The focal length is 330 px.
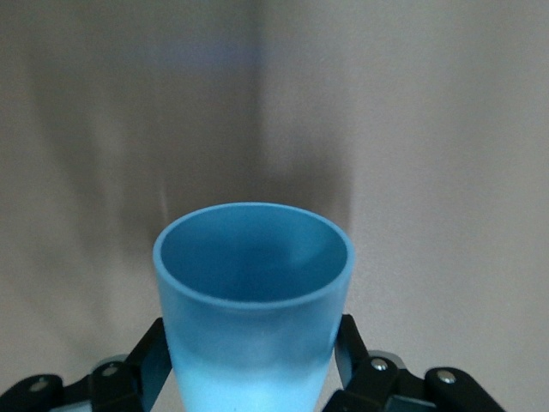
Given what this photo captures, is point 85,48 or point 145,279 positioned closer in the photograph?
point 85,48

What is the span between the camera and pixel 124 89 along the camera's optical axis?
0.162 m

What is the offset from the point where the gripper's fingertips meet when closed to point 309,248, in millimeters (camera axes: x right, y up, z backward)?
(26, 40, 6)

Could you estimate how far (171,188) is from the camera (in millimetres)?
173

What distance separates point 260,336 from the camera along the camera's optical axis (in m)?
0.107

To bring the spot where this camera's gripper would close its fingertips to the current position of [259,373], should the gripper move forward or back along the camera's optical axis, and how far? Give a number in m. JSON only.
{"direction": "back", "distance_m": 0.051}

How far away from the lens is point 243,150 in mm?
172

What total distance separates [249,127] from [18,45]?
114mm

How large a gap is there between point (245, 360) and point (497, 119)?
0.570 feet

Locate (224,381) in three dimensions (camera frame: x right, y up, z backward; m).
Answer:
(-0.018, -0.061, -0.115)

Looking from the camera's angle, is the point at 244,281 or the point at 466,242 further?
the point at 466,242

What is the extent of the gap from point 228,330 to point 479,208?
0.157 m

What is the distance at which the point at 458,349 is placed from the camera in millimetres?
203

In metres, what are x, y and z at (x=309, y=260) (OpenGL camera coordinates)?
(0.016, -0.025, -0.159)

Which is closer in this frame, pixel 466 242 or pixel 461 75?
pixel 461 75

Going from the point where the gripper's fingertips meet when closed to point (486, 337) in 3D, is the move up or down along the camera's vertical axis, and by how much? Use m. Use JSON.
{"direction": "down", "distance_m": 0.021}

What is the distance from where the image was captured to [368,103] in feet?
0.559

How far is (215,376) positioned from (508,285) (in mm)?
180

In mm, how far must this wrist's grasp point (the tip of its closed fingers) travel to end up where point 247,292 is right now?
18

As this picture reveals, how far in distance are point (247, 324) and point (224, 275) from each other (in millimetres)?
62

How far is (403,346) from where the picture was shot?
0.200m

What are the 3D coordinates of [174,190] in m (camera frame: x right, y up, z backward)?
(-0.053, 0.009, -0.174)

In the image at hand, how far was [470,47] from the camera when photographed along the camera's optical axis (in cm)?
16.7

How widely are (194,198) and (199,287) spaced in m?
0.047

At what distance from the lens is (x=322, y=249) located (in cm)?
15.4
